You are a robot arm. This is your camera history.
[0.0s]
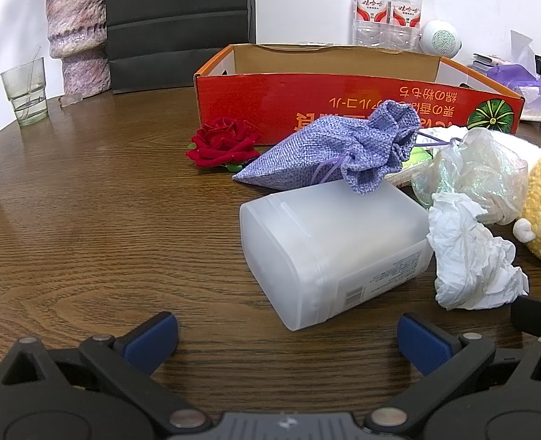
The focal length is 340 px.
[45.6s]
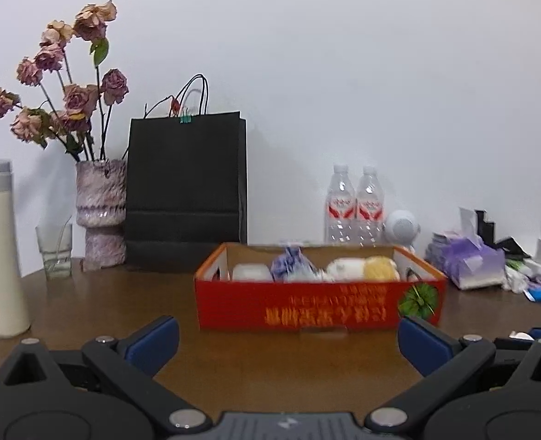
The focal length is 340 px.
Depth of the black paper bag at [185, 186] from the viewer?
67.3 cm
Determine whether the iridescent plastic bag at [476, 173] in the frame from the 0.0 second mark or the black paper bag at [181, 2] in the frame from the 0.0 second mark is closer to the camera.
The iridescent plastic bag
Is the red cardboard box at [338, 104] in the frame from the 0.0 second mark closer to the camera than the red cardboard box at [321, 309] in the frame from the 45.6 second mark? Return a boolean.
True
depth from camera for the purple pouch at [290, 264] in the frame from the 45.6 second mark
50.2 cm
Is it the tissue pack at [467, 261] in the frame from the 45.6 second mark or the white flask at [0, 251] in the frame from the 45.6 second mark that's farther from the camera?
The tissue pack
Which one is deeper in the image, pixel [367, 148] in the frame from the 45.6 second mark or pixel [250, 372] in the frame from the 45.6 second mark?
Pixel [367, 148] in the frame from the 45.6 second mark
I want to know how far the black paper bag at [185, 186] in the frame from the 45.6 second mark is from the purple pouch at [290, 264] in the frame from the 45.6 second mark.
29.5 cm
